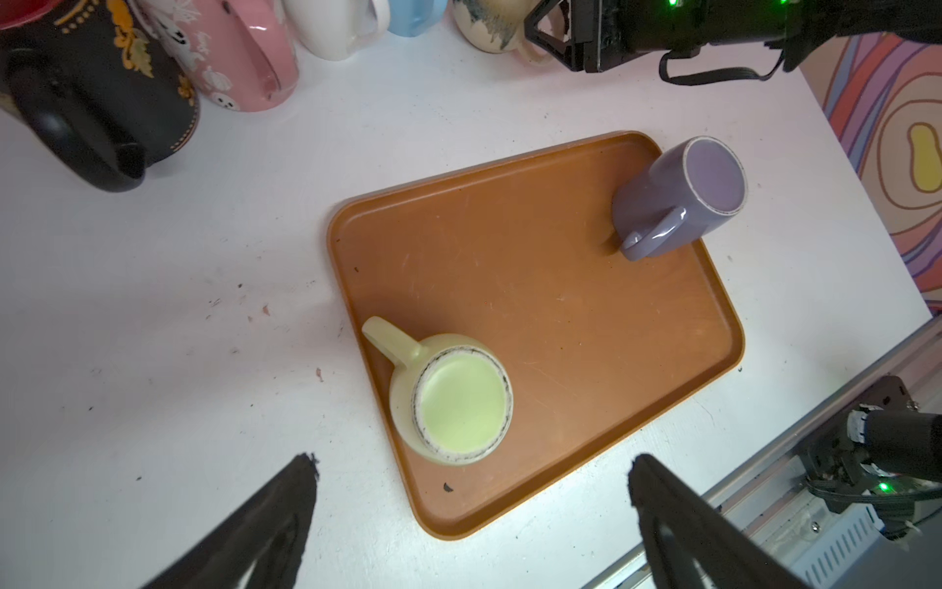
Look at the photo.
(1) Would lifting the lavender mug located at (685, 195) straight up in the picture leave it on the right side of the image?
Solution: yes
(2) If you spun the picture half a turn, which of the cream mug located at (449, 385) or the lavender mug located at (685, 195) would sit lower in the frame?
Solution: the lavender mug
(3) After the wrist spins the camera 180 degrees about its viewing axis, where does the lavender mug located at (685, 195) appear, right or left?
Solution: left
